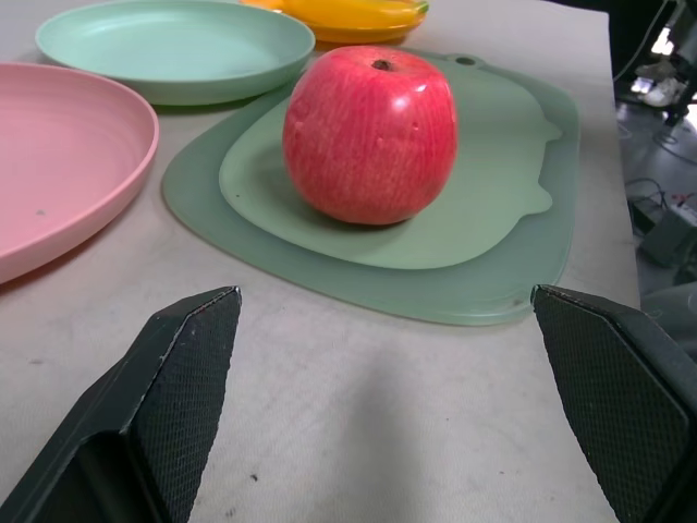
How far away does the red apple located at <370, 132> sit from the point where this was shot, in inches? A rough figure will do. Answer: approx. 6 inches
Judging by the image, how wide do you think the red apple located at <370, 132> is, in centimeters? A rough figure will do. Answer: approx. 7 centimeters
